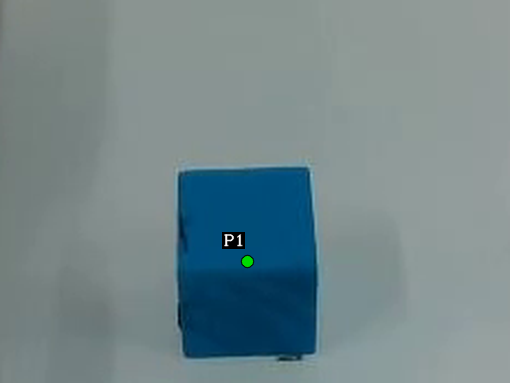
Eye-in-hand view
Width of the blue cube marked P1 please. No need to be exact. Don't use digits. two inches
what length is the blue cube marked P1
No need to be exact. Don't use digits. three inches
